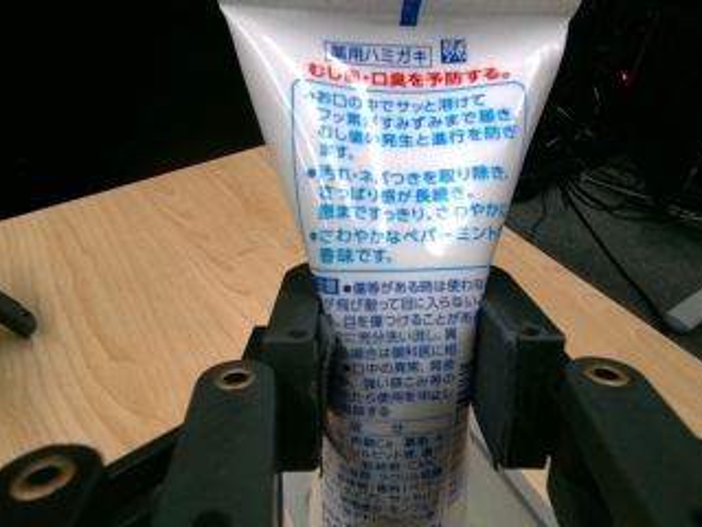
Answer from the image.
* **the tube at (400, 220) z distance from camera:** 7.7 centimetres
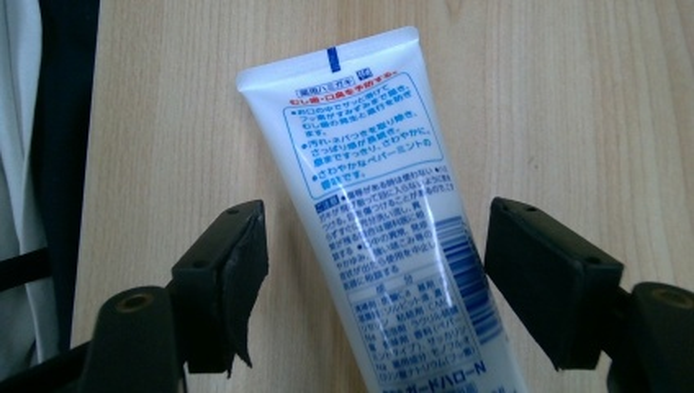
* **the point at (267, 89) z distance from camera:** 10.7 centimetres
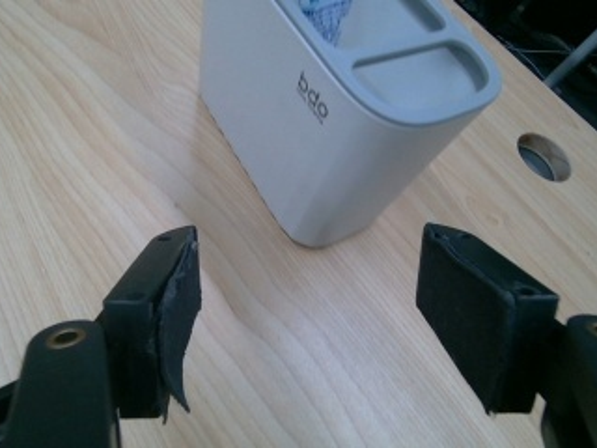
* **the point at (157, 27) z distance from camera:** 29.0 centimetres
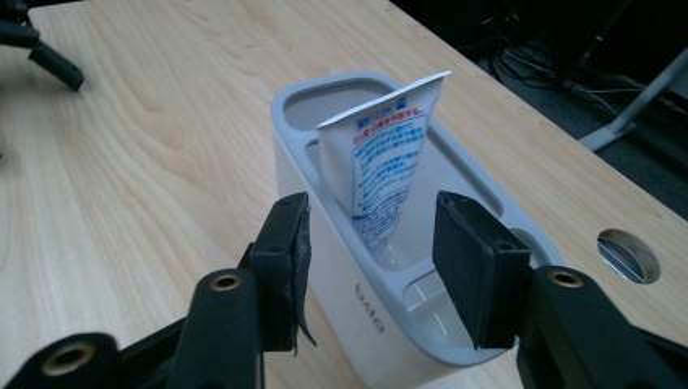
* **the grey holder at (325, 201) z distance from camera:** 14.5 centimetres
